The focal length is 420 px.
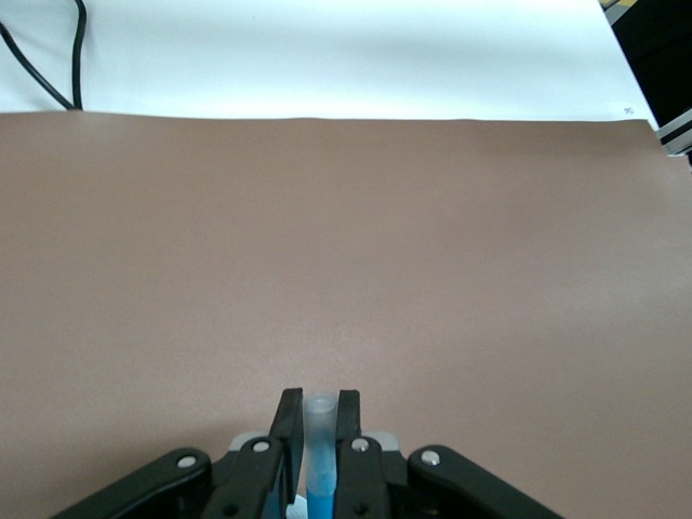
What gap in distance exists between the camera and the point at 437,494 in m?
0.10

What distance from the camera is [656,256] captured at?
0.51 m

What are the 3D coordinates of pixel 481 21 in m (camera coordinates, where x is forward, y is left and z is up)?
(0.569, -0.183, 0.329)

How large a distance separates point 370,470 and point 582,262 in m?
0.45

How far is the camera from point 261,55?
43.9 centimetres

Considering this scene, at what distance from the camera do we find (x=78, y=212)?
0.33 m

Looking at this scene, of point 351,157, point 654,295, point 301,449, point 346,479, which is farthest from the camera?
point 654,295

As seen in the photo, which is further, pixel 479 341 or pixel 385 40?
pixel 385 40

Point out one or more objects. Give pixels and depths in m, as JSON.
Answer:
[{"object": "blue marker", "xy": [318, 461], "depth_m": 0.151}]

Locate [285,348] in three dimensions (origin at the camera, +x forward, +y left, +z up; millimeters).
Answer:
(344, 51, -72)

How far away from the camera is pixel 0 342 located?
28.8 cm

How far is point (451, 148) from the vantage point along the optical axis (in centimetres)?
46.8

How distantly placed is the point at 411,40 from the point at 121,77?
13.08 inches

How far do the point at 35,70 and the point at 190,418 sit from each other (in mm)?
312

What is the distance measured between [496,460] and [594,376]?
0.480ft

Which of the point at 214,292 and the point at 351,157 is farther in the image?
the point at 351,157

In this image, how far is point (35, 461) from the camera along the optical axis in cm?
27.2

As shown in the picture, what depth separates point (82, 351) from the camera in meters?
0.30
